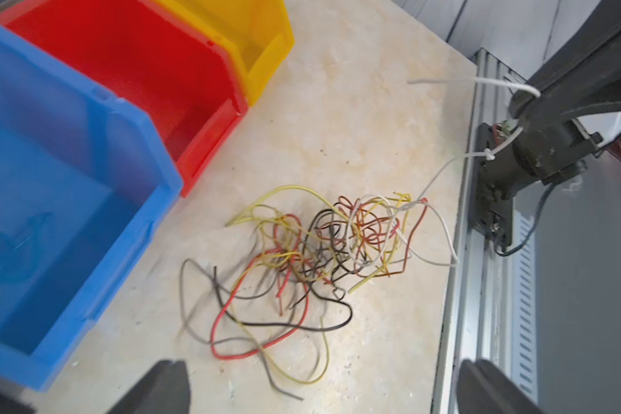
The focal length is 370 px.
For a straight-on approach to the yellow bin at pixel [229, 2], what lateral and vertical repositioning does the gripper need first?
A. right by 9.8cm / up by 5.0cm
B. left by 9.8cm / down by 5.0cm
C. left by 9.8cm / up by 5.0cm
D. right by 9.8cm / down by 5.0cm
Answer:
C. left by 9.8cm / up by 5.0cm
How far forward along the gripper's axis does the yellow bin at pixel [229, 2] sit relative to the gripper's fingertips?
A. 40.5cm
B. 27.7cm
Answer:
A. 40.5cm
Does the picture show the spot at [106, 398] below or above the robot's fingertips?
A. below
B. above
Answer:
A. below
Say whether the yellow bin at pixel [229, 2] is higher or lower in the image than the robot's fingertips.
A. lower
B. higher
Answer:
B. higher
